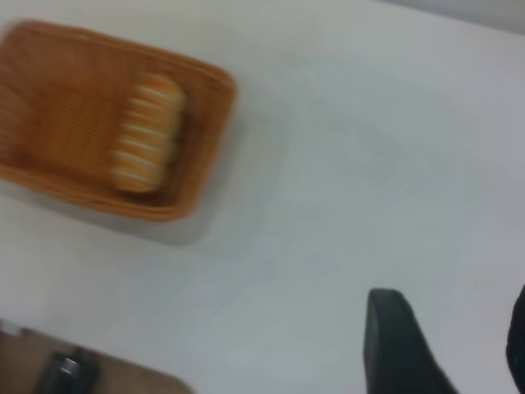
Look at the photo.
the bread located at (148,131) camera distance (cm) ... 58.2
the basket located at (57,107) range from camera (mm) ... 665
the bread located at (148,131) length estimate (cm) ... 14.3
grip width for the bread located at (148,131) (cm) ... 7.1
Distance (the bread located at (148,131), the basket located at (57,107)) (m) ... 0.165
